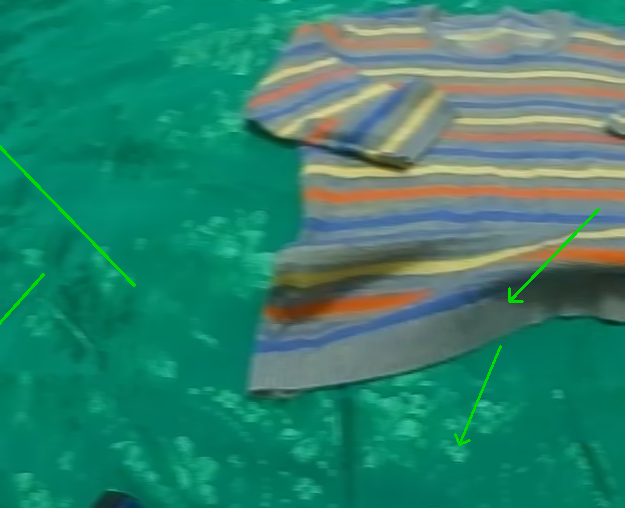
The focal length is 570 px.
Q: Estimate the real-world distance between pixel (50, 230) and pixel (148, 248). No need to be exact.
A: ~4 in
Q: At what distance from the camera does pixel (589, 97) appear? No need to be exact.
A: I'd say 18 in.
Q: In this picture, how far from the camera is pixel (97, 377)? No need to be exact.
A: It's about 13 in away.
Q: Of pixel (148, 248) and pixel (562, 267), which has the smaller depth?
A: Pixel (562, 267), I think.
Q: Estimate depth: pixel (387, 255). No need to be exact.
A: Its depth is about 14 in.
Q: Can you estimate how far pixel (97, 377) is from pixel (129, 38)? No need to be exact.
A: That's roughly 20 in.
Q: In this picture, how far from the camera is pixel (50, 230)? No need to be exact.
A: 17 in, roughly.
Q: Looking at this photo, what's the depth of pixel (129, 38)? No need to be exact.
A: I'd say 27 in.
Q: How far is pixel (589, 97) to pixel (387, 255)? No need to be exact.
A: 11 in
